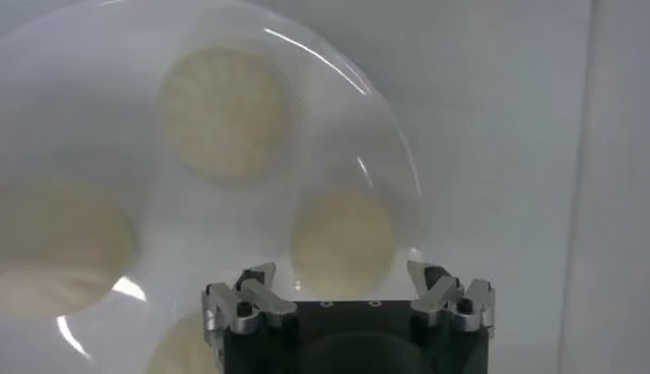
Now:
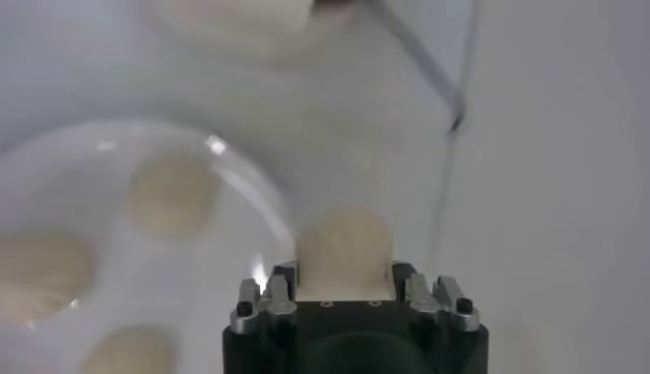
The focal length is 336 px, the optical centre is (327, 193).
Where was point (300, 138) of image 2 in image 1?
out of view
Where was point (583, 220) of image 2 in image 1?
out of view
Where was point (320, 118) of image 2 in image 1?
out of view
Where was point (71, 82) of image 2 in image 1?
out of view
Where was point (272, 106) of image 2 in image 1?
out of view
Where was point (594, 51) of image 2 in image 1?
out of view
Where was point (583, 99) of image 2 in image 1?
out of view
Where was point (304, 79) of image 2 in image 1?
out of view
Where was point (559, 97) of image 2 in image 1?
out of view
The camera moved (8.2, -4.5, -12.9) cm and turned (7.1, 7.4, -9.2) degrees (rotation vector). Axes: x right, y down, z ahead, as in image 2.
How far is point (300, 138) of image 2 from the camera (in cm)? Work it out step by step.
Same point in image 1: out of view, so can't triangulate
Estimated depth ~ 42.0 cm
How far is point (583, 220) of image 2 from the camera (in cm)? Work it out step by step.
Same point in image 1: out of view, so can't triangulate
Estimated depth ~ 65.2 cm
